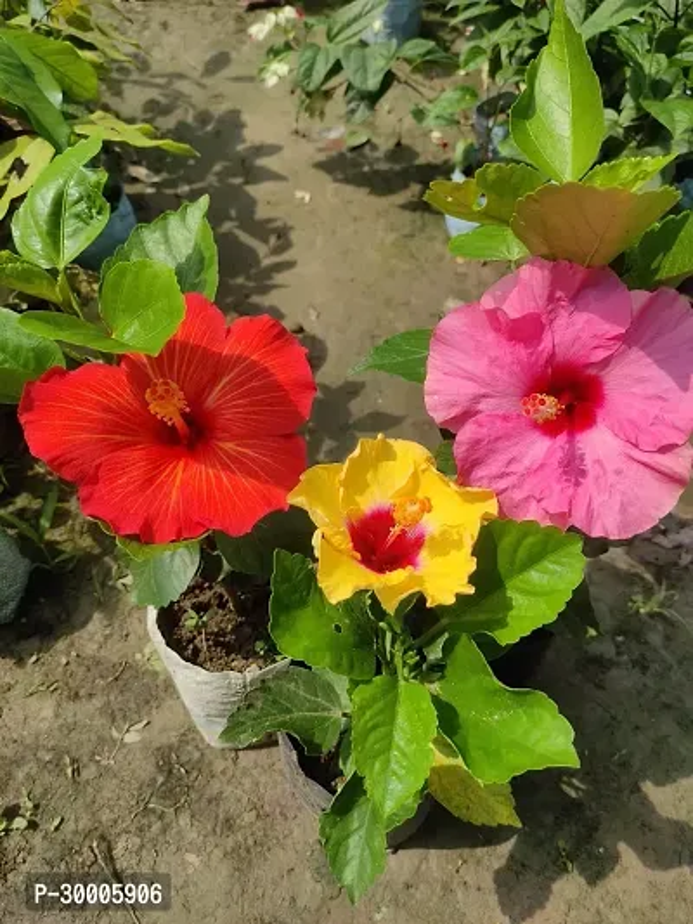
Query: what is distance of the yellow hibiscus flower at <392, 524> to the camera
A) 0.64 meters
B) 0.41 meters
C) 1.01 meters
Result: A
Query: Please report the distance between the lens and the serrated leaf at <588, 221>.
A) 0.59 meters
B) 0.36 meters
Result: A
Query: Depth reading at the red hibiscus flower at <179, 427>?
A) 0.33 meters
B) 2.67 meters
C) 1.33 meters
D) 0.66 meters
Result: D
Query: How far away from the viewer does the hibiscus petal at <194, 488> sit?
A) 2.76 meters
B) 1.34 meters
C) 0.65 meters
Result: C
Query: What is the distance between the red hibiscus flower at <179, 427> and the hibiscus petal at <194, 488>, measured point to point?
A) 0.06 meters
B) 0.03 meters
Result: B
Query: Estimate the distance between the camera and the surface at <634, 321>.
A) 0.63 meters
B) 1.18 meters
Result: A
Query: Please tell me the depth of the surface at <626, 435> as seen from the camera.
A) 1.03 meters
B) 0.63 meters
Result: B
